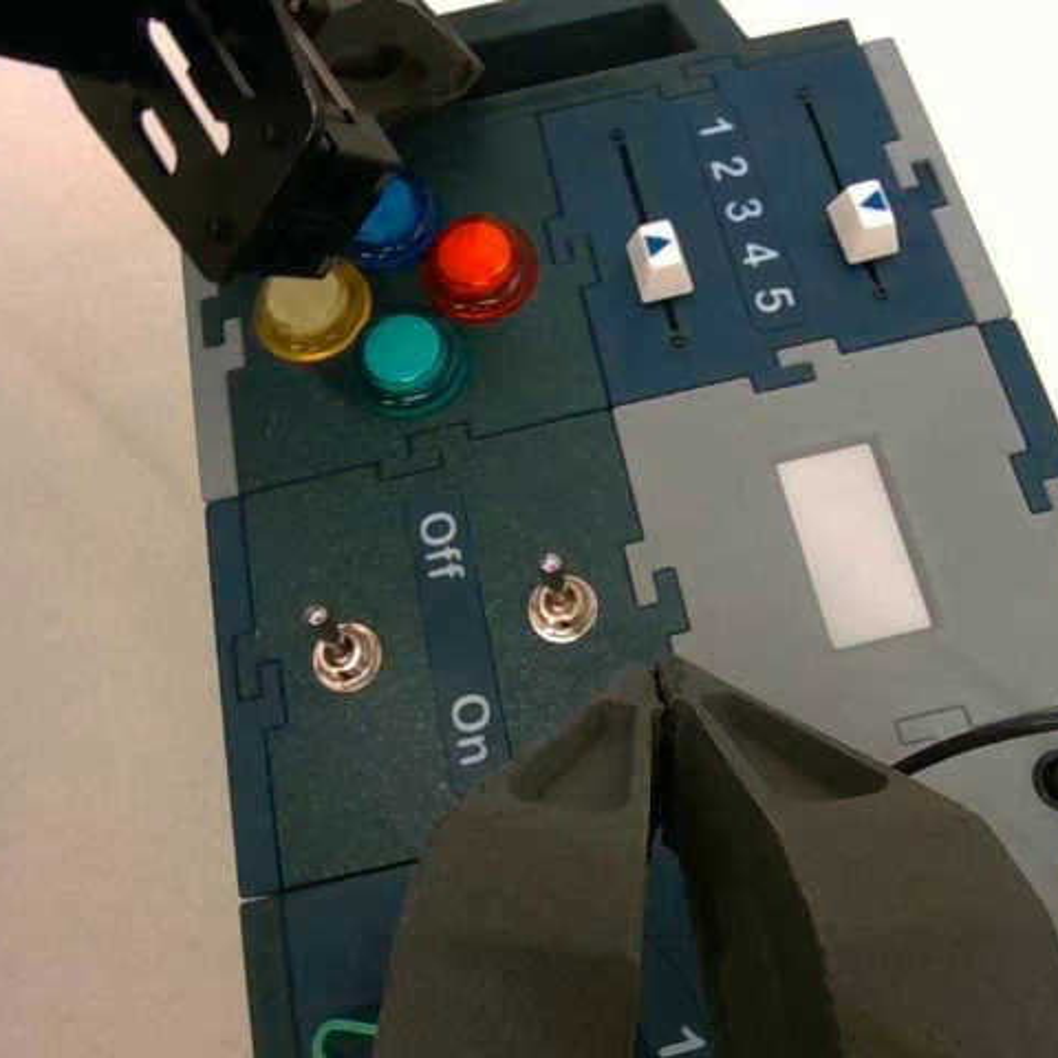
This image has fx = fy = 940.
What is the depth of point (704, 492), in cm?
23.9
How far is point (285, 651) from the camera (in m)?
0.232
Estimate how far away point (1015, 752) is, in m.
0.214
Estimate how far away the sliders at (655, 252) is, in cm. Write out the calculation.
Real span ≈ 2.1 cm
Edges: (647, 223), (668, 299)
Span in pixels = √((668 - 647)² + (299 - 223)²) = 79 px
Depth = focal length × real span / span in pixels = 940 × 2.1 / 79 = 25.0 cm
